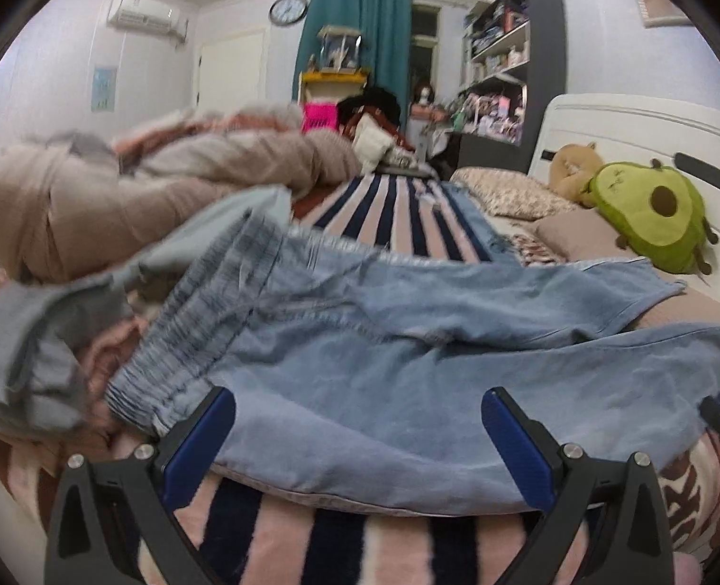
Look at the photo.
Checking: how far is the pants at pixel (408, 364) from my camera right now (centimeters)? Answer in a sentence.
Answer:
The pants at pixel (408, 364) is at a depth of 25.6 centimeters.
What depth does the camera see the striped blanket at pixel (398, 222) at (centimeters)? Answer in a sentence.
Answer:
In camera coordinates, the striped blanket at pixel (398, 222) has a depth of 69.0 centimeters.
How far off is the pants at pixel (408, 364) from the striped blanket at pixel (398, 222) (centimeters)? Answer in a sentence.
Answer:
A string stretched from the striped blanket at pixel (398, 222) to the pants at pixel (408, 364) would measure 49.6 centimeters.
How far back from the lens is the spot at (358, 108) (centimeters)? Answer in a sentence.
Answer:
From the viewpoint of this photo, the spot at (358, 108) is 187.8 centimeters away.
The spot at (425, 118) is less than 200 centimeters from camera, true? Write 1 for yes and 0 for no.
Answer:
0
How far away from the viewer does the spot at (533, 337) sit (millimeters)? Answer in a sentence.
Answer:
From the lens, the spot at (533, 337) is about 283 millimeters away.
